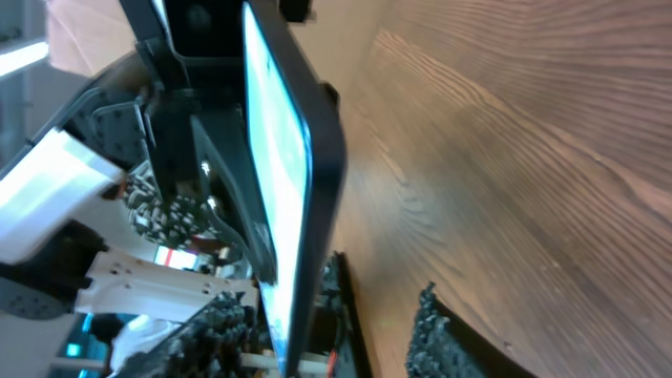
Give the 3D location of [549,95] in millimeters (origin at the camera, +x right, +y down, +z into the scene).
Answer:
(204, -87, 317)

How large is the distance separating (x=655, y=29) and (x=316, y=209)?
32.0cm

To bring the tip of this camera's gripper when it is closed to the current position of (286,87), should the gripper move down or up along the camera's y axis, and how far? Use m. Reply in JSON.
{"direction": "up", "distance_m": 0.057}

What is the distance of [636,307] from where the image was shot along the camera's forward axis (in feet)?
0.70

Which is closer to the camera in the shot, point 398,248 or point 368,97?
point 398,248

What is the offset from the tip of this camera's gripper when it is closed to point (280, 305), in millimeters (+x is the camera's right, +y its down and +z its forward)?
(-19, 7, 28)

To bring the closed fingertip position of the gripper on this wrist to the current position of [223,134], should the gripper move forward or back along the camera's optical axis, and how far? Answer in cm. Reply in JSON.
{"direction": "forward", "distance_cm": 4.5}

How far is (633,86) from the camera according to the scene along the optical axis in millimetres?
251

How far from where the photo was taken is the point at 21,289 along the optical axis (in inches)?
13.17

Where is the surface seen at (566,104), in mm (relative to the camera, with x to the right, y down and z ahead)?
(207, -74, 299)

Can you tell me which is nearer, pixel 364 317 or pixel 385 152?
pixel 364 317

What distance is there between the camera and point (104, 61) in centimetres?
83.7

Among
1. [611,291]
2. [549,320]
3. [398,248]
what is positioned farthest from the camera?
[398,248]

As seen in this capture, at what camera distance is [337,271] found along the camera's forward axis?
605 millimetres

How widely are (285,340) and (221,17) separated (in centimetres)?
12.8

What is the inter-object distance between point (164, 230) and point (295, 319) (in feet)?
6.21

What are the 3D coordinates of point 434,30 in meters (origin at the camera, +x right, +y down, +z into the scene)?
(0.169, -0.262, 0.565)

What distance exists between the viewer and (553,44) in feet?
1.08

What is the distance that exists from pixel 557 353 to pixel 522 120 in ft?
0.69

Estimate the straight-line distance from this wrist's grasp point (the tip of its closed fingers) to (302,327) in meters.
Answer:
0.03

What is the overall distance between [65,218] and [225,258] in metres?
1.72

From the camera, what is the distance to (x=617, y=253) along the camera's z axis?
0.757 feet

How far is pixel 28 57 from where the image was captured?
312.2 centimetres

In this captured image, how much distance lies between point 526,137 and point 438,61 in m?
0.25

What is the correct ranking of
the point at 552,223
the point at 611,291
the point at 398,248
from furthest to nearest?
the point at 398,248 → the point at 552,223 → the point at 611,291

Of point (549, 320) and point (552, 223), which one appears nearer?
point (549, 320)

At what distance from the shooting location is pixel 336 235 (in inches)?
27.84
